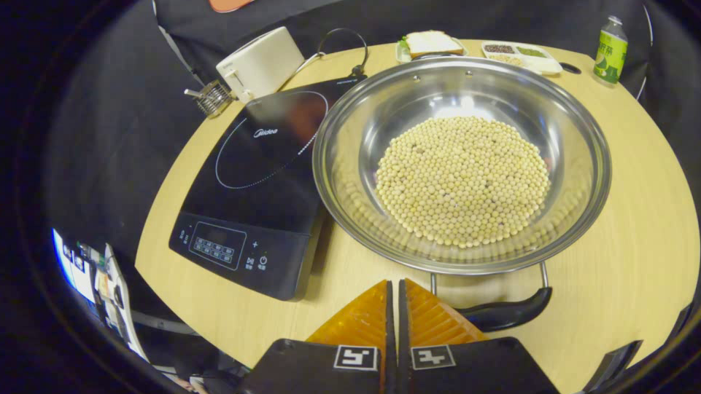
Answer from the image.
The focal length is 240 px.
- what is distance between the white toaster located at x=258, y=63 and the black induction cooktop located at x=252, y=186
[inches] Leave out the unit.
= 14.7
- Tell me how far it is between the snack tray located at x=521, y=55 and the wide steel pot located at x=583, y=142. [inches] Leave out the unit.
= 13.2
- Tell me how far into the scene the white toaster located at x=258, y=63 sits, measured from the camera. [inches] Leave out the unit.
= 16.9
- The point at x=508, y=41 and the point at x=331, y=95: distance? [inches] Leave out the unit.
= 24.8
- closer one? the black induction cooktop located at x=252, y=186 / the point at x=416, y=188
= point at x=416, y=188
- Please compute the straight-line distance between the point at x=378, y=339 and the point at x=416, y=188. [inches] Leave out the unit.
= 7.1
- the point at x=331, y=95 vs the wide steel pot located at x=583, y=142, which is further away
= point at x=331, y=95
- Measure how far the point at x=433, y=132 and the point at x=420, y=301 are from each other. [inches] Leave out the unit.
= 8.7
